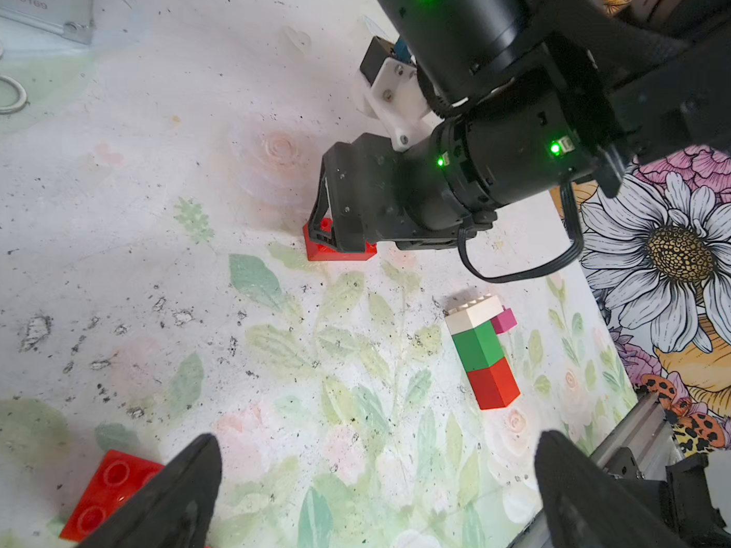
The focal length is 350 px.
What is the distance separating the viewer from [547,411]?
1.412 feet

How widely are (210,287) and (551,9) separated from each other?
0.806 feet

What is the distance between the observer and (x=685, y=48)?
0.103 metres

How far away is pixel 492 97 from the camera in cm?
16.8

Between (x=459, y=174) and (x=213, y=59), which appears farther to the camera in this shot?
(x=213, y=59)

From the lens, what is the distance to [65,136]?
0.236 metres

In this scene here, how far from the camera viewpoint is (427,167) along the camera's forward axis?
0.203 meters

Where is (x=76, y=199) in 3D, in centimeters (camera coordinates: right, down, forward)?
(-18.1, -4.5, 22.8)

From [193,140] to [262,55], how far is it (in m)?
0.138

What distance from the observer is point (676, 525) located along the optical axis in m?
0.346

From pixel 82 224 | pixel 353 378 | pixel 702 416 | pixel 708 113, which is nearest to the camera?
pixel 708 113

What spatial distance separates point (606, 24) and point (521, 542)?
15.81 inches

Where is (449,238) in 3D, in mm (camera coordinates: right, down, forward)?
(59, -24, 241)

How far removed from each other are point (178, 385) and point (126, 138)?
16.9 centimetres

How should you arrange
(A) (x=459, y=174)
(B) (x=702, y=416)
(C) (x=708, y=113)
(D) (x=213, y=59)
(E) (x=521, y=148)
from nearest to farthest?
1. (C) (x=708, y=113)
2. (E) (x=521, y=148)
3. (A) (x=459, y=174)
4. (D) (x=213, y=59)
5. (B) (x=702, y=416)

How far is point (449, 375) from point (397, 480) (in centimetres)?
10.9

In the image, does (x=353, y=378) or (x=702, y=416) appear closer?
(x=353, y=378)

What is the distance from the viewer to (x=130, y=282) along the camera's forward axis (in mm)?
230

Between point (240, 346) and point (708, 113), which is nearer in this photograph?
point (708, 113)

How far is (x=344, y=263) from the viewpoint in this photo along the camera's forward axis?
1.082ft

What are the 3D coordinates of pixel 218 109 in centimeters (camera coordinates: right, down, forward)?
(-12.8, -13.6, 30.9)

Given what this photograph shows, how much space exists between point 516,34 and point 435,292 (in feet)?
0.909

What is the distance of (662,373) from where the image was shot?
620 millimetres
